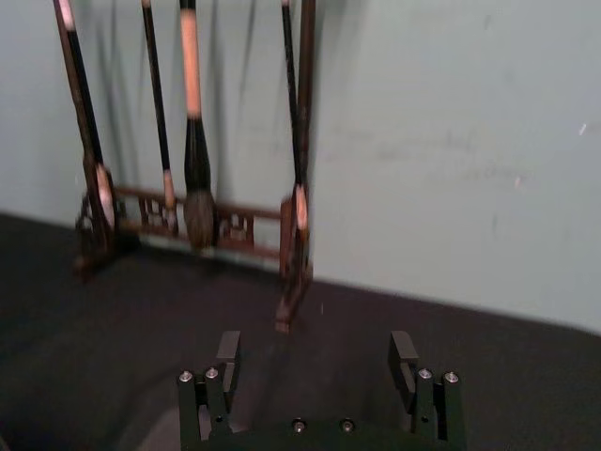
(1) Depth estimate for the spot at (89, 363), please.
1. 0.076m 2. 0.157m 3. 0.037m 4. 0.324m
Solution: 4. 0.324m
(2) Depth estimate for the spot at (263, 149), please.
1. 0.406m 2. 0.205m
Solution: 1. 0.406m
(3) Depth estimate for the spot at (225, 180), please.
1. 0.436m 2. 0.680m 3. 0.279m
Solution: 1. 0.436m
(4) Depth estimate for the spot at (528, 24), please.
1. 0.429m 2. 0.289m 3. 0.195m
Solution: 2. 0.289m
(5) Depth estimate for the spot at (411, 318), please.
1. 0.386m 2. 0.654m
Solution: 1. 0.386m
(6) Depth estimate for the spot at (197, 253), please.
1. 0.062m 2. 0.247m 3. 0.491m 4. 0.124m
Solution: 3. 0.491m
